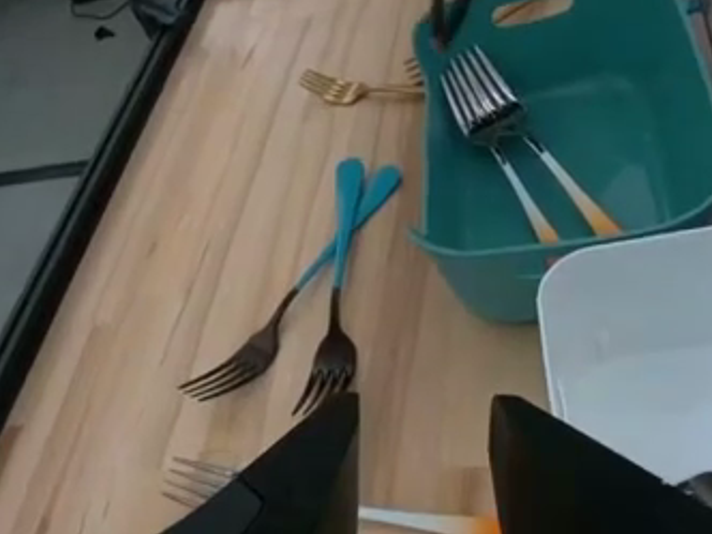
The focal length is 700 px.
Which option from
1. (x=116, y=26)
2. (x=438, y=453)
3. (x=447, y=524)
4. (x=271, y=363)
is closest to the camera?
(x=447, y=524)

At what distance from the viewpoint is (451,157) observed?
1.428 feet

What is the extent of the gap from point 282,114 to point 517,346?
11.60 inches

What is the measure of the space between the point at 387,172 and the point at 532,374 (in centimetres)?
18.7

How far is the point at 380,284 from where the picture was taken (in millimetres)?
422

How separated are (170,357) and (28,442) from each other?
0.104 m

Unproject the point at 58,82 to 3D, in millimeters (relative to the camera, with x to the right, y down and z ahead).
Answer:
(-1118, -691, 2686)

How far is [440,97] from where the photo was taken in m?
0.448

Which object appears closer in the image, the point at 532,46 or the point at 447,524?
the point at 447,524

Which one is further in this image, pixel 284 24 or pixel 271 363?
pixel 284 24

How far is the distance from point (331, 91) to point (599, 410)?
33.8 cm

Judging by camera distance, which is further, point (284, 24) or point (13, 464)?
point (284, 24)

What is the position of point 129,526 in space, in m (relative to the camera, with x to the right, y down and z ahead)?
(-0.124, 0.143, 0.374)

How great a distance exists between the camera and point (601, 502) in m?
0.068

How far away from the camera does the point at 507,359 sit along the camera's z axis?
0.360m

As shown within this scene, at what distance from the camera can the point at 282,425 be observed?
0.383m

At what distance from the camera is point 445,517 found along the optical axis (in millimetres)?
317

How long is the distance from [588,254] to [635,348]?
0.072 metres

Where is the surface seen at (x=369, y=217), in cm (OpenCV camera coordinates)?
(0.9, -3.2, 46.0)

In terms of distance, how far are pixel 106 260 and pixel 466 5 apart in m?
0.312

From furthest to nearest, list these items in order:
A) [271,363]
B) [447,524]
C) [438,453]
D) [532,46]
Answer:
1. [532,46]
2. [271,363]
3. [438,453]
4. [447,524]

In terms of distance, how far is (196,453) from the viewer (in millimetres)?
389

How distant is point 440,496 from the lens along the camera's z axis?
327 mm
